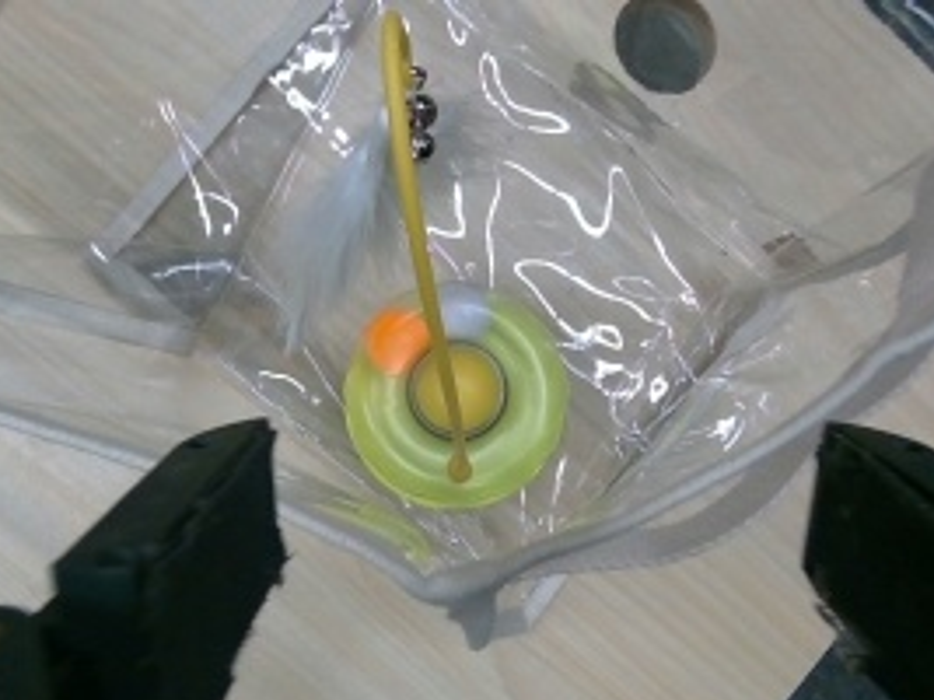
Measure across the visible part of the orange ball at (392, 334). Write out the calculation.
True span ≈ 2.3 cm
Edges: (375, 317), (417, 359)
Span in the image = sqrt((417 - 375)^2 + (359 - 317)^2) = 59 px
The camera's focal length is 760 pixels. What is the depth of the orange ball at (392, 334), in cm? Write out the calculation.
Distance = focal length * true span / span in the image = 760 * 2.3 / 59 = 29.6 cm
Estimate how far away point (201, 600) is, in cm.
7.6
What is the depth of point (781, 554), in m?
0.361
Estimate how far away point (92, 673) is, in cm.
6.8
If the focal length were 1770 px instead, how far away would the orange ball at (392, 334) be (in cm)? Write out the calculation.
Distance = focal length * true span / span in the image = 1770 * 2.3 / 59 = 69.0 cm
